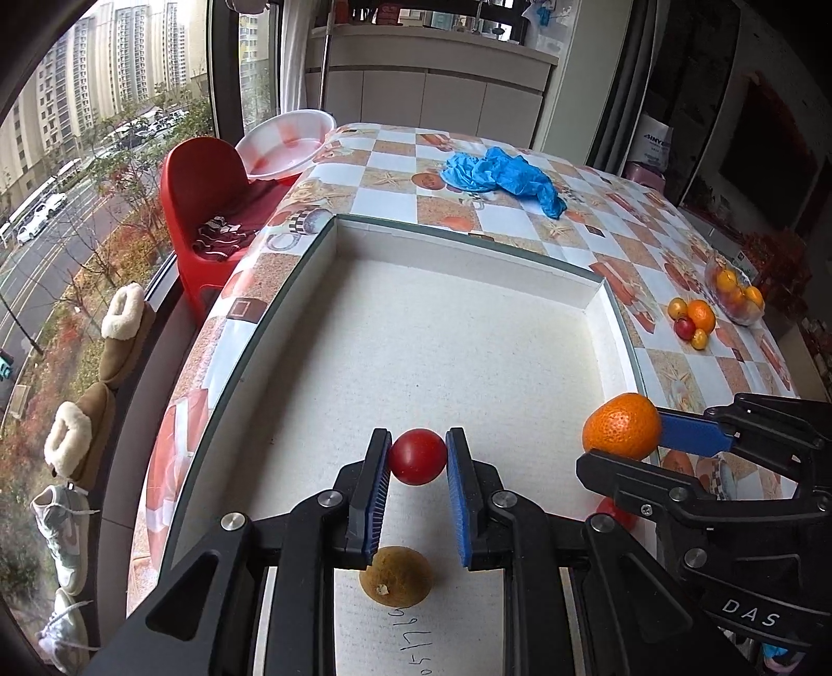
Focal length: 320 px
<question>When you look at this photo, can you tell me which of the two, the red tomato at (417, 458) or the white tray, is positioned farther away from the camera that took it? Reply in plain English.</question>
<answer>Looking at the red tomato at (417, 458) and the white tray, the one further back is the white tray.</answer>
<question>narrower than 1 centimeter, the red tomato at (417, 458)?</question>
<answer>no</answer>
